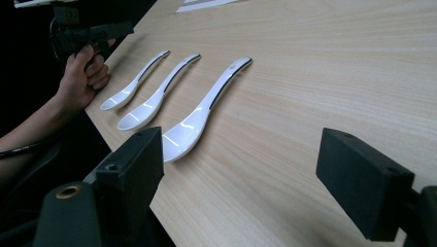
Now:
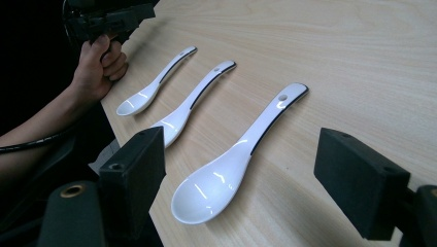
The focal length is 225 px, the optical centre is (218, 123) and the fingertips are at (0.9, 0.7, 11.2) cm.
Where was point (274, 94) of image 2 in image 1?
[228, 69]
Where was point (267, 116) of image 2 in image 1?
[220, 83]
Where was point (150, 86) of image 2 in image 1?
[131, 85]
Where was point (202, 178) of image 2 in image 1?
[173, 133]
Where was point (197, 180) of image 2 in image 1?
[169, 135]
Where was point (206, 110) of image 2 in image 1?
[178, 93]
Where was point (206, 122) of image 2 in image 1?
[178, 101]
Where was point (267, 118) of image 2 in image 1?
[220, 84]
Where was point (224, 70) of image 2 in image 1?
[189, 60]
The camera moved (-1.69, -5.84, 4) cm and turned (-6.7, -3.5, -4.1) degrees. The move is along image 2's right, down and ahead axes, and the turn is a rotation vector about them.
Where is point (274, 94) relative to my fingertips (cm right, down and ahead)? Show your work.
Match in image 1: (228, 69)
Lens distortion: small
Corrected for the turn = (228, 69) rotated by (6.7, 3.5, 4.1) degrees = (247, 41)
Shift in y = 41 - 94 = -53 px
Pixels from centre = 41 - 123 = -82 px
Depth = (focal length × move down - pixels from centre × move ahead) / shift = (225 × (-5.84) - (-82) × 4) / (-53) = (-1314 - (-328)) / (-53) = -986 / (-53) = 18.6 cm
Right of the camera = (x - centre x) × depth / focal length = (274 - 218) × 18.6 / 225 = 4.6 cm
Down from the camera = (y - centre y) × depth / focal length = (94 - 123) × 18.6 / 225 = -2.4 cm
Offset = (right, down, depth) - fingertips = (4.6, -2.4, 18.6) - (0.9, 0.7, 11.2) = (3.7, -3.1, 7.4) cm
Between the fingers? no
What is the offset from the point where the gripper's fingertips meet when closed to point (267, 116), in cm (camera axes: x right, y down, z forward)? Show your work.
Match in image 1: (220, 83)
Lens distortion: small
Corrected for the turn = (220, 83) rotated by (6.7, 3.5, 4.1) degrees = (238, 56)
Shift in y = 56 - 116 = -60 px
Pixels from centre = 56 - 123 = -67 px
Depth = (focal length × move down - pixels from centre × move ahead) / shift = (225 × (-5.84) - (-67) × 4) / (-60) = (-1314 - (-268)) / (-60) = -1046 / (-60) = 17.4 cm
Right of the camera = (x - centre x) × depth / focal length = (267 - 218) × 17.4 / 225 = 3.8 cm
Down from the camera = (y - centre y) × depth / focal length = (116 - 123) × 17.4 / 225 = -0.5 cm
Offset = (right, down, depth) - fingertips = (3.8, -0.5, 17.4) - (0.9, 0.7, 11.2) = (2.9, -1.2, 6.2) cm
Between the fingers? no
